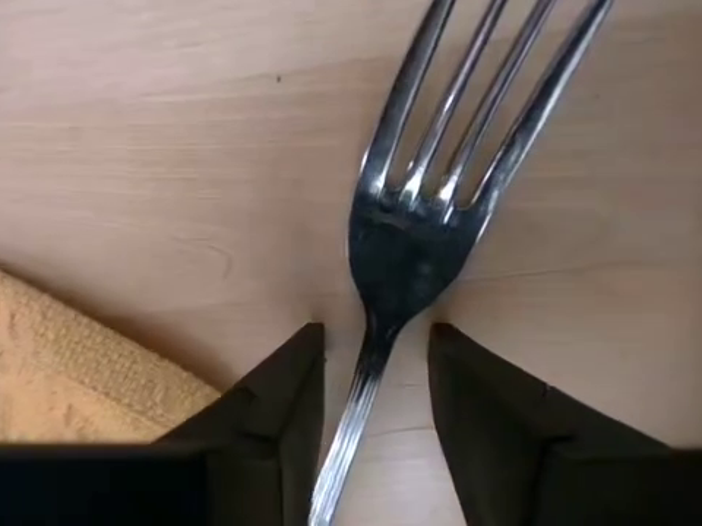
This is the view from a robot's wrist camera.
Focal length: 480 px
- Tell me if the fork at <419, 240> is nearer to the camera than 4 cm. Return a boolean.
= false
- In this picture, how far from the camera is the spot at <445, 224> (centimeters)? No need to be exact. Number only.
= 9
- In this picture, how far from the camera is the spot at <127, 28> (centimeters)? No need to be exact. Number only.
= 8
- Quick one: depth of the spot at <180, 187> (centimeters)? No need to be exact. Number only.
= 9
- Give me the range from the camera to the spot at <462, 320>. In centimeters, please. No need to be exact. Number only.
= 10
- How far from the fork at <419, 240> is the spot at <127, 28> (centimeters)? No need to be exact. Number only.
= 7
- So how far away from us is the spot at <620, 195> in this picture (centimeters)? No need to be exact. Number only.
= 9
